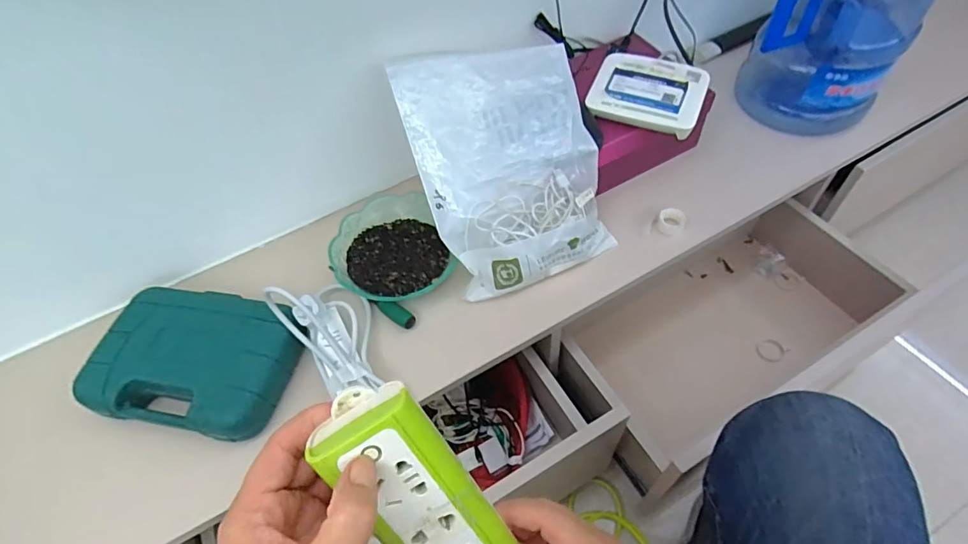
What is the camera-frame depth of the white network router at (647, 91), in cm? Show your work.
Edges: (595, 77), (701, 107)
Real size across the line of sight: about 15.3 cm
Size in the image = sqrt((701 - 595)^2 + (107 - 77)^2) = 110 px
Focal length: about 500 px
Depth = focal length * real size / size in the image = 500 * 15.3 / 110 = 69.5 cm
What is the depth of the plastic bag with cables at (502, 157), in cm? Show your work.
Edges: (453, 54), (529, 285)
Real size across the line of sight: about 31.5 cm
Size in the image = sqrt((529 - 453)^2 + (285 - 54)^2) = 243 px
Depth = focal length * real size / size in the image = 500 * 31.5 / 243 = 64.8 cm
